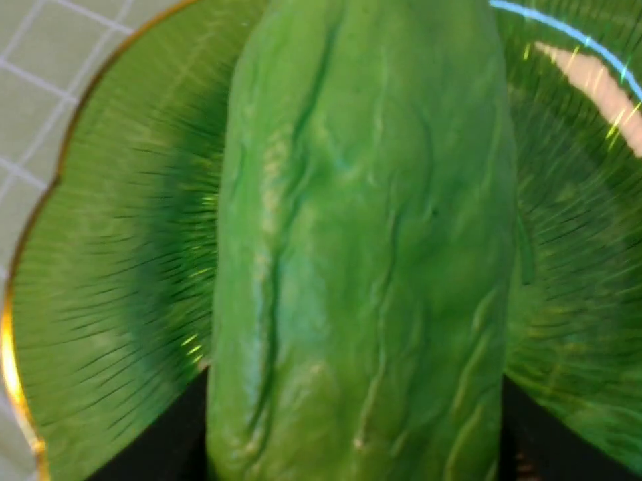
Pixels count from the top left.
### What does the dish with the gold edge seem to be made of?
It seems to be made of glass.

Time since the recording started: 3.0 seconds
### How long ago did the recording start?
The recording started 3.0 seconds ago.

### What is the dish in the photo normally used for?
It is normally used for holding or serving food.

### Could you estimate how far the plate at 108,280 is from the camera?
0.232 m.

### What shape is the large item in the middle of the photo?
It is long and rounded, with shallow grooves running along its length.

